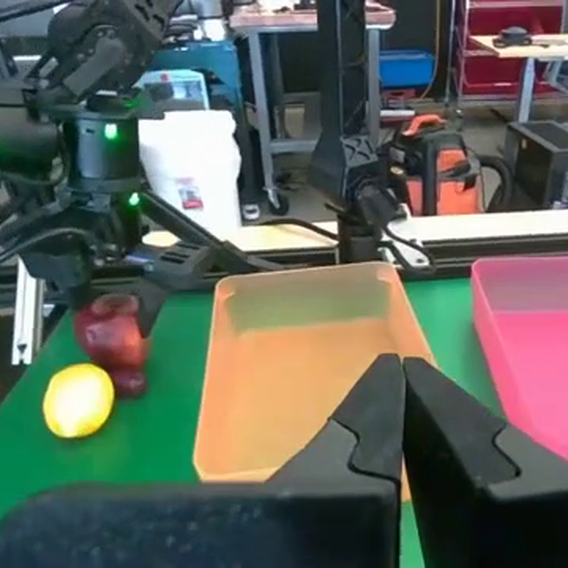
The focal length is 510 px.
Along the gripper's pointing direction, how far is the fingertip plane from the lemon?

0.273 m

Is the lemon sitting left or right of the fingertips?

Left

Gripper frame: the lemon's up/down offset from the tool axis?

Down 0.174 m

